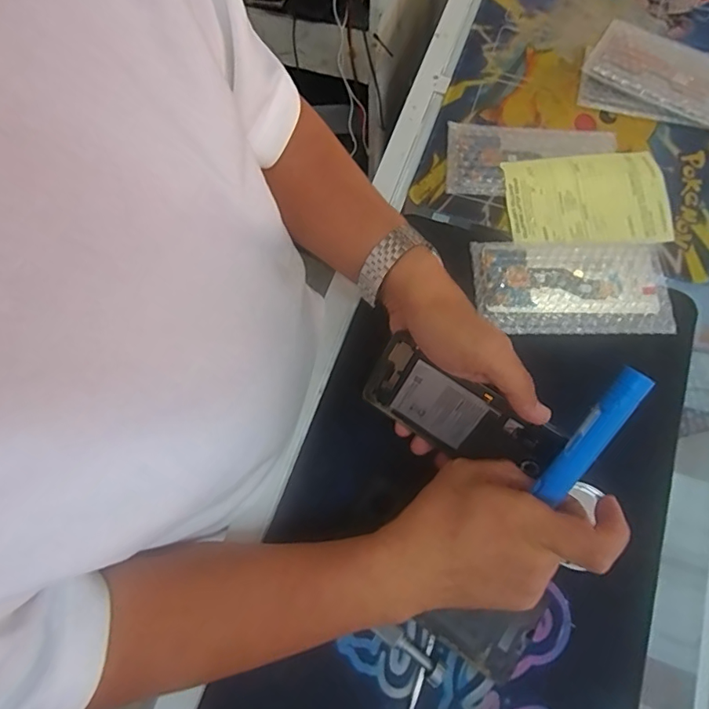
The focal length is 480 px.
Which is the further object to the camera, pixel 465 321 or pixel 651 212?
pixel 651 212

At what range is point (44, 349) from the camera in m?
0.208

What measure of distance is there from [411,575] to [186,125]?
28.5 cm

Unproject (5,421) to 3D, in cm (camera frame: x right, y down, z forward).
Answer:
(-14.6, 2.8, 20.2)

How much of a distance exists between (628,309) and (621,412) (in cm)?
18.3

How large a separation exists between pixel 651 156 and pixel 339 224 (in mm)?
353

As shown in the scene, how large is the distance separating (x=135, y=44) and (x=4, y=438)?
179 millimetres

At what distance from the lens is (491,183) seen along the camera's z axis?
0.490 m

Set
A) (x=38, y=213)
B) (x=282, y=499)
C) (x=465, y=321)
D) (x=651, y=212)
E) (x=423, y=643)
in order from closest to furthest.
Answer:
1. (x=38, y=213)
2. (x=465, y=321)
3. (x=423, y=643)
4. (x=282, y=499)
5. (x=651, y=212)

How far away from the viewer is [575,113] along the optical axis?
1.722 feet

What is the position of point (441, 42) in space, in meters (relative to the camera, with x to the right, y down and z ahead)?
(0.103, -0.368, 0.572)

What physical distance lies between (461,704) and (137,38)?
1.490 ft

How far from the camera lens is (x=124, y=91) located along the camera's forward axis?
21.4cm

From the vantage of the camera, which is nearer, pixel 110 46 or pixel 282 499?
pixel 110 46

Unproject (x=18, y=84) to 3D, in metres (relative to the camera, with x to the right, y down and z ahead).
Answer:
(-0.122, -0.098, 0.176)

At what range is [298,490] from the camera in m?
0.410

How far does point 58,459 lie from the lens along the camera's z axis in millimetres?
228

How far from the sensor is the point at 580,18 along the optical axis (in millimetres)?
569

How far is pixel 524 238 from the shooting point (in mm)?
474

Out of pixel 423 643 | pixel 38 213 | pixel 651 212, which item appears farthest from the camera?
pixel 651 212

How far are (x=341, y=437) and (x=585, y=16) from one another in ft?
1.861

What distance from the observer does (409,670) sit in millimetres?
363

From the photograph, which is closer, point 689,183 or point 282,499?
point 282,499
